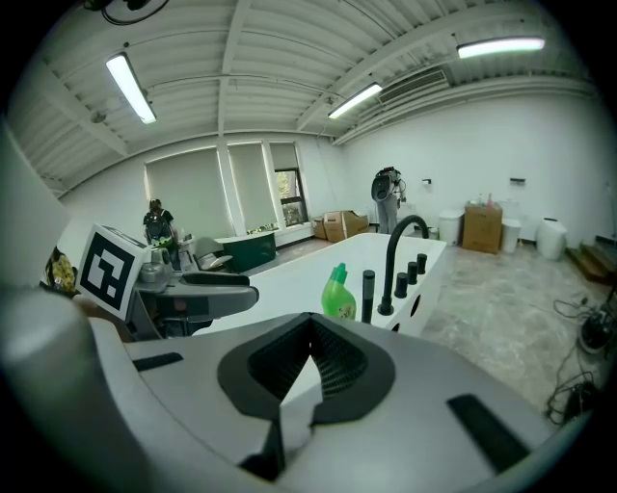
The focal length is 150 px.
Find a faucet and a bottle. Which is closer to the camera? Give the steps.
Faucet: pixel (389, 268), depth ~ 36.1 cm
Bottle: pixel (337, 295), depth ~ 25.9 cm
Depths: 25.9 < 36.1
Closer to the camera: bottle
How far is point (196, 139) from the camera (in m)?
2.050
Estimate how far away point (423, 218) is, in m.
2.614
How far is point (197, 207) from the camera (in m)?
2.405
